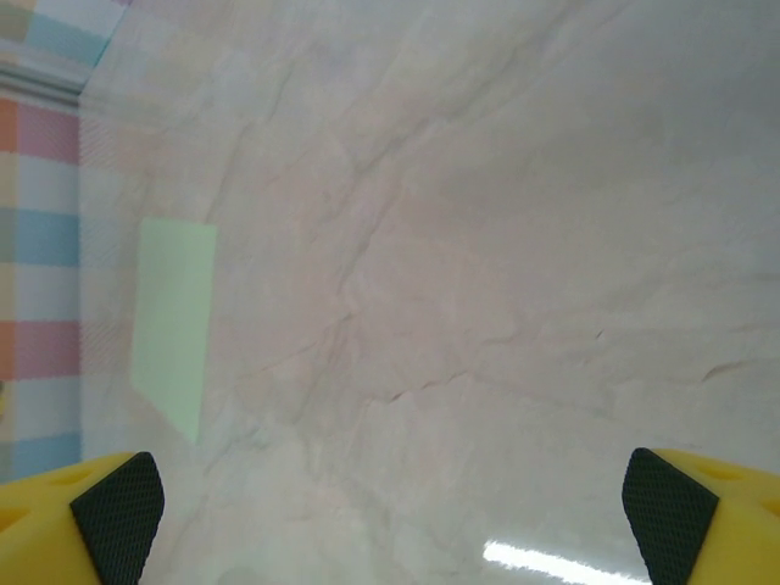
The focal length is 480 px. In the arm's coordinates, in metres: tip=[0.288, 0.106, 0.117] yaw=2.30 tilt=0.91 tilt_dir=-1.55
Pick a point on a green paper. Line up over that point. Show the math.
Green paper: at (177, 250)
Where the gripper would land: (605, 409)
Offset right in the picture: about -0.390 m
Offset up in the picture: about 0.107 m
Picture right, in the arm's axes = (cos(yaw), sin(yaw)) = (cos(2.30), sin(2.30)) = (-0.666, 0.746)
Picture up, in the arm's axes = (-sin(yaw), cos(yaw)) = (-0.746, -0.666)
Move = offset right * picture right + offset up * picture up = -0.390 * (-0.666, 0.746) + 0.107 * (-0.746, -0.666) = (0.180, -0.362) m
Goal = tip + move = (0.288, 0.106) + (0.180, -0.362) = (0.468, -0.256) m
Distance to move = sqrt(0.180^2 + (-0.362)^2) = 0.404 m
Lined up already (within 0.02 m)? 0.404 >= 0.02, so no
